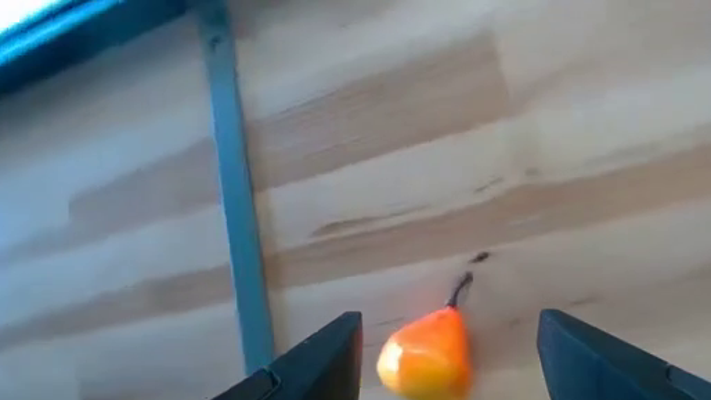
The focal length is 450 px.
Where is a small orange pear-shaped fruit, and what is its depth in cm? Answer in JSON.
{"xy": [428, 356], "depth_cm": 13.7}
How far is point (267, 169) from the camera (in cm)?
18.8
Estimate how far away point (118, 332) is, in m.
0.209
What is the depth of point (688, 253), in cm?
13.7
